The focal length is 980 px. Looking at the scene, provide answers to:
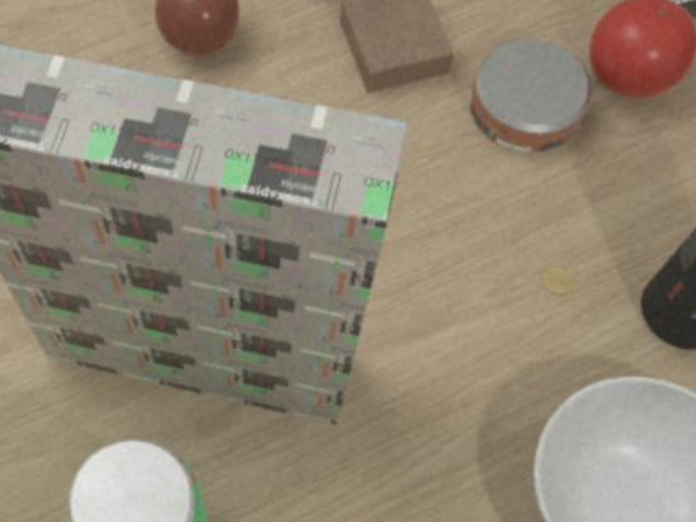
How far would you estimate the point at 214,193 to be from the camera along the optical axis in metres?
0.411

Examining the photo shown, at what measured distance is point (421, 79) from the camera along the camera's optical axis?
791 millimetres

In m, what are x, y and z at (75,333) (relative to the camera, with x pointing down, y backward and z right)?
(0.046, -0.606, -0.173)

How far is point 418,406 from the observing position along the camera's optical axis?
0.674 m

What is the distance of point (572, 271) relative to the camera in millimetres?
729

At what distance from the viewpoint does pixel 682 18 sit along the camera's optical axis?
75.1 centimetres

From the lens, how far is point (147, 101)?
0.423 metres

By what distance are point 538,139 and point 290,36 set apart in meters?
0.214

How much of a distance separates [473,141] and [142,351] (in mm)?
314

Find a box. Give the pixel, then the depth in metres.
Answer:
(395, 38), 0.777 metres

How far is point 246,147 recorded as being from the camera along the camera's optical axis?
1.367 feet

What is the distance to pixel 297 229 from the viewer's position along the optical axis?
425mm

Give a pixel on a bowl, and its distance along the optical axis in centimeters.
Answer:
(651,490), 65.9 centimeters

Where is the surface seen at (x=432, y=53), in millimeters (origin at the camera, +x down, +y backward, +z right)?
(-159, -773, 63)
